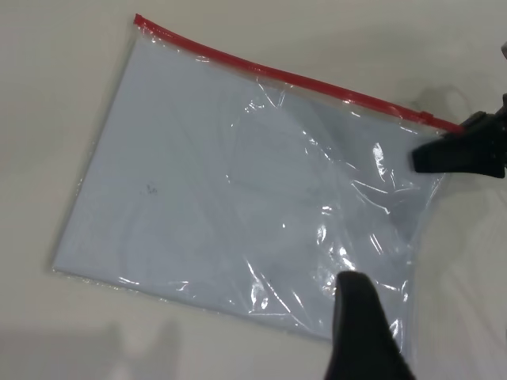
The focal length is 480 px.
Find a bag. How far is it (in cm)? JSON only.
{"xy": [238, 182], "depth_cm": 42.3}
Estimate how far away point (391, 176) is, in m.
0.450
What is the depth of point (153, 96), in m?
0.410
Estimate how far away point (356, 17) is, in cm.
47.5
